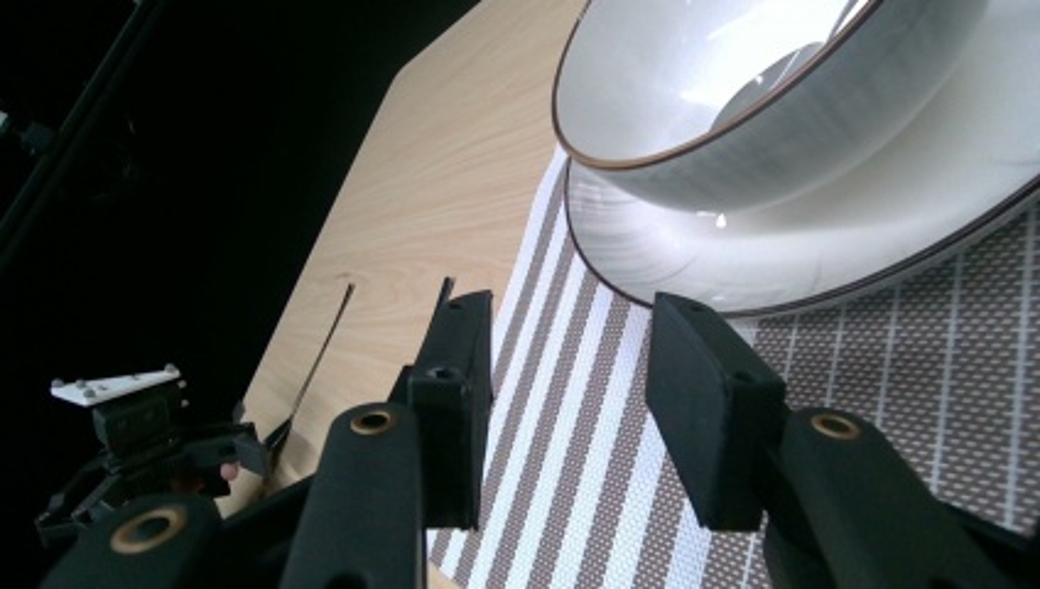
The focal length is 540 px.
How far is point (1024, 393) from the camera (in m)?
0.12
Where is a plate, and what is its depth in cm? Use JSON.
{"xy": [793, 256], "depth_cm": 16.2}
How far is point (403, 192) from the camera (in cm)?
51.3
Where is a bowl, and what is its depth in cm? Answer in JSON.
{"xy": [727, 99], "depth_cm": 19.1}
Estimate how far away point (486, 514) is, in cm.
23.1
